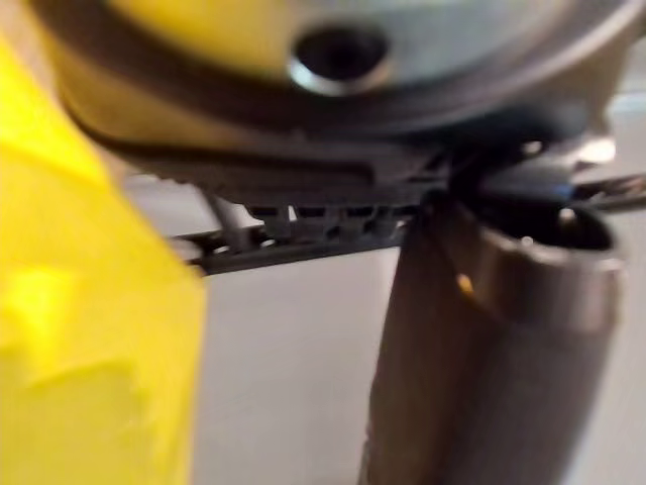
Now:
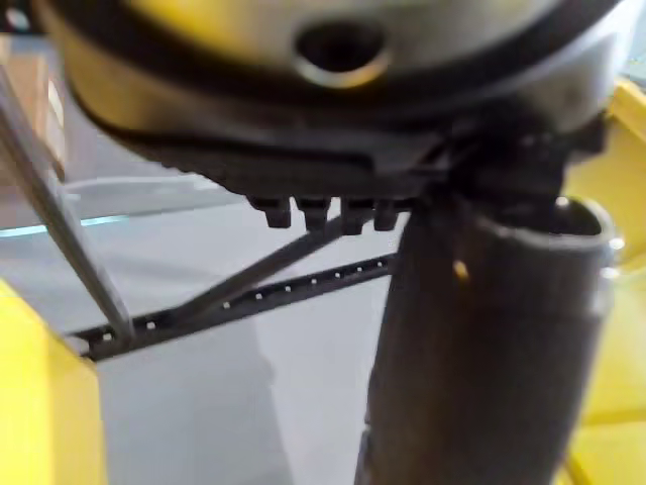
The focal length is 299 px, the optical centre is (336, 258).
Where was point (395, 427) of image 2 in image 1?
on the gripper
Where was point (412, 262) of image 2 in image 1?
on the gripper
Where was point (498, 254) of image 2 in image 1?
on the gripper
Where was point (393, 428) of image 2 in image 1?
on the gripper
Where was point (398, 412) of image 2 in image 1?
on the gripper
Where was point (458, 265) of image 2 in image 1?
on the gripper
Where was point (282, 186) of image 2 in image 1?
on the gripper
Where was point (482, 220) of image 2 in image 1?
on the gripper
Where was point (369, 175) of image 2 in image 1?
on the gripper
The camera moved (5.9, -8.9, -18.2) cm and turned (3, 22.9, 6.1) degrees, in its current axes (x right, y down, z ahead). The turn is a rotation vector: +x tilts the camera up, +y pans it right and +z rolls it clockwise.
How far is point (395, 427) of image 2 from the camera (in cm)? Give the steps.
Match in image 1: it moves with the camera, so can't triangulate
Estimated depth ≈ 6.6 cm
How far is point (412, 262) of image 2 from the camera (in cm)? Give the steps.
Match in image 1: it moves with the camera, so can't triangulate
Estimated depth ≈ 6.0 cm
